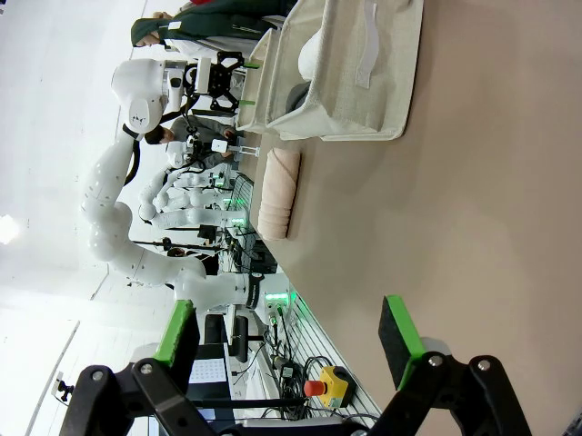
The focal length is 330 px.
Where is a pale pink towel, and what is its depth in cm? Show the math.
Pixel: (277, 194)
Edge pixels: (272, 239), (284, 149)
Size in pixels = sqrt((284 - 272)^2 + (239 - 149)^2) = 91 px
True size: about 21.1 cm
Distance from the camera = focal length * true size / size in pixels = 330 * 21.1 / 91 = 76.5 cm
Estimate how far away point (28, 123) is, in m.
3.652
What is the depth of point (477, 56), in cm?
26.3
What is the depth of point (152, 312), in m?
4.211
